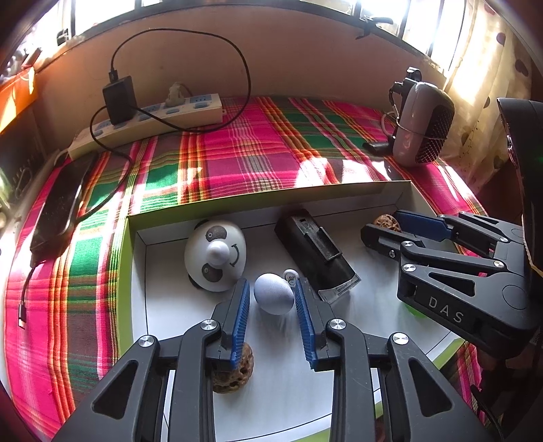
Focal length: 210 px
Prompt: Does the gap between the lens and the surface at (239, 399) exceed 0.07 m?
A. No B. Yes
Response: B. Yes

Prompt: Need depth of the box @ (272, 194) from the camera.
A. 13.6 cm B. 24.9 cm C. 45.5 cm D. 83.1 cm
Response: A. 13.6 cm

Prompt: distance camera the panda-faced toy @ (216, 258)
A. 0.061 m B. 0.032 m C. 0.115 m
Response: C. 0.115 m

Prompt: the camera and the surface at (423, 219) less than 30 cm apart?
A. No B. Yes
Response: B. Yes

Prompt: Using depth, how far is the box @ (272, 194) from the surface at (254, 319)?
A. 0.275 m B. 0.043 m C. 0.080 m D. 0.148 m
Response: C. 0.080 m

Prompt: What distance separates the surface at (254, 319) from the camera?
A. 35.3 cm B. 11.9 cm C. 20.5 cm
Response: B. 11.9 cm

